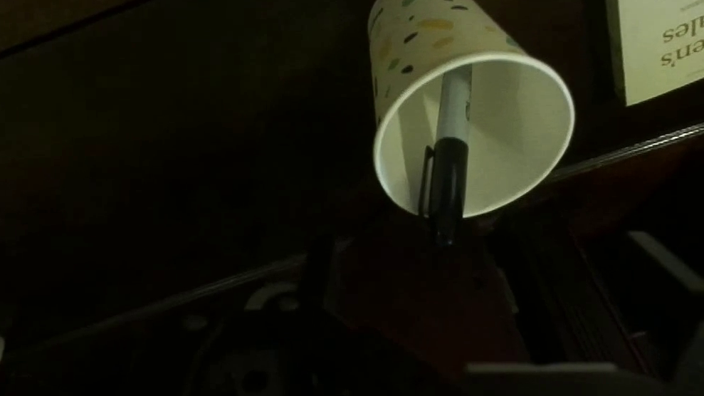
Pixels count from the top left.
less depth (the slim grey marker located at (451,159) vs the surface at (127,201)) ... The slim grey marker located at (451,159).
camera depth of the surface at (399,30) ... 23.5 centimeters.
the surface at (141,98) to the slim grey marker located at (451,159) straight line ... 19.8 centimeters.
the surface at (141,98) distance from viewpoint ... 31.6 centimeters.
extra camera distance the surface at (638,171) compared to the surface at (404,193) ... 15.7 centimeters.
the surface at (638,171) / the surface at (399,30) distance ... 26.7 centimeters.
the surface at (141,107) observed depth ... 32.0 centimeters.
